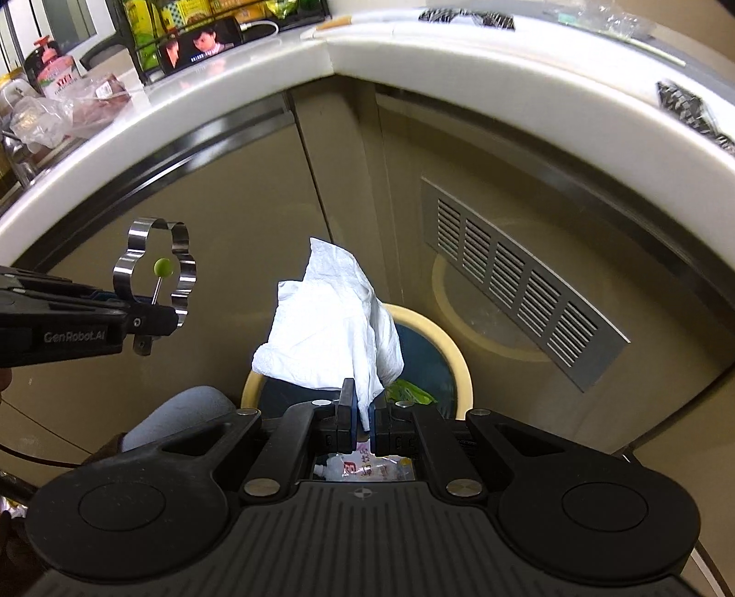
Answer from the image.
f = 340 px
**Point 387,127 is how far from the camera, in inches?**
11.9 in

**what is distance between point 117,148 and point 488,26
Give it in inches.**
12.0 in

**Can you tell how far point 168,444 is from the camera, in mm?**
66 mm

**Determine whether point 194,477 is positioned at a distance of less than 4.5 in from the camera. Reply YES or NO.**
YES

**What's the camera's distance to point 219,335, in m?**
0.428 m

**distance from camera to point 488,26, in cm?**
13.9 cm

